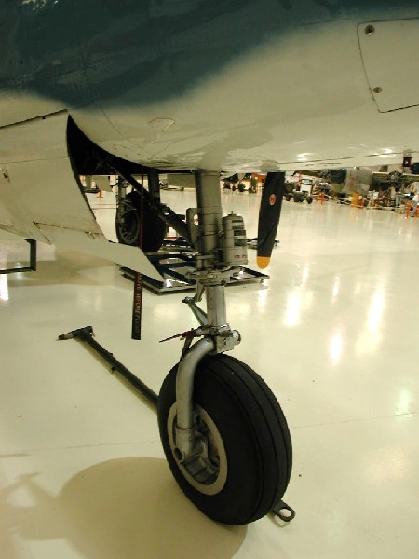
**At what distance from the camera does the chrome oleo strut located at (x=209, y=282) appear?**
The depth of the chrome oleo strut located at (x=209, y=282) is 6.9 feet.

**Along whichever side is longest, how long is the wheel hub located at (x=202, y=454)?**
Judging from the image, the wheel hub located at (x=202, y=454) is about 1.2 feet long.

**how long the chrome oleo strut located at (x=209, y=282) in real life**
The longest visible dimension of the chrome oleo strut located at (x=209, y=282) is 3.4 feet.

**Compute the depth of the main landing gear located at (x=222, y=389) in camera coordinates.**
The distance between the lens and the main landing gear located at (x=222, y=389) is 6.5 feet.

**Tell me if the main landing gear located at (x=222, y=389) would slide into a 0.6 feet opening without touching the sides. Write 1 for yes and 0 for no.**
0

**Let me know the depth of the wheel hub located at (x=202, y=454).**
From where the picture was taken, the wheel hub located at (x=202, y=454) is about 6.9 feet away.

